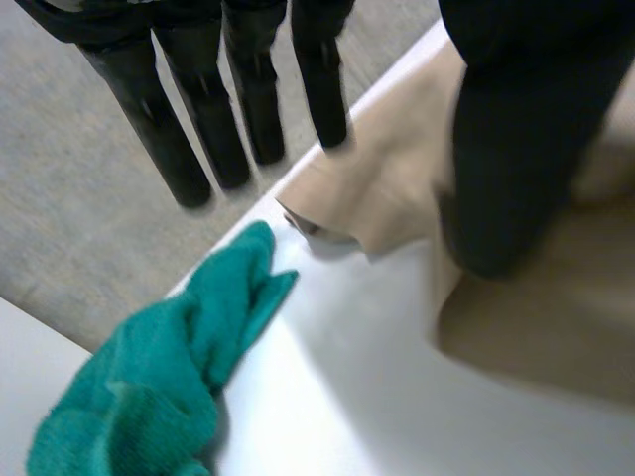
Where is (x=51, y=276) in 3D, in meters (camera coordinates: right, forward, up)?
(-0.362, 0.523, -0.047)

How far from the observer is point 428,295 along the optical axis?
0.178 meters

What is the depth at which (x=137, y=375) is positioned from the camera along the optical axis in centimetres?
22.3

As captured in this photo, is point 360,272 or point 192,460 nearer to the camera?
point 192,460

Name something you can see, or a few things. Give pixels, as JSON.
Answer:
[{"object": "tan cloth", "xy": [536, 327]}]

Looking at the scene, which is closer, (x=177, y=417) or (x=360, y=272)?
(x=177, y=417)

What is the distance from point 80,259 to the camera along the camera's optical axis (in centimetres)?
52.9

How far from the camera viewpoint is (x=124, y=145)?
1.675ft

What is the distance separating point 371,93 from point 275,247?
0.319m

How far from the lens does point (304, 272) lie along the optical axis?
0.923 ft

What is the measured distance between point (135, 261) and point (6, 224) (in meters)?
0.158

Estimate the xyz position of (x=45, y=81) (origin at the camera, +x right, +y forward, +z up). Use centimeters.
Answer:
(-33.1, 46.8, 19.4)

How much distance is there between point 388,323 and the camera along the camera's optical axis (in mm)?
183

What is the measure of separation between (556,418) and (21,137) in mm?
594

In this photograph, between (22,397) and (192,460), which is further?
(22,397)

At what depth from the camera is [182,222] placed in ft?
1.827

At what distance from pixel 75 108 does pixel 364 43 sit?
1.322ft

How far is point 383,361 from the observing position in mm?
168
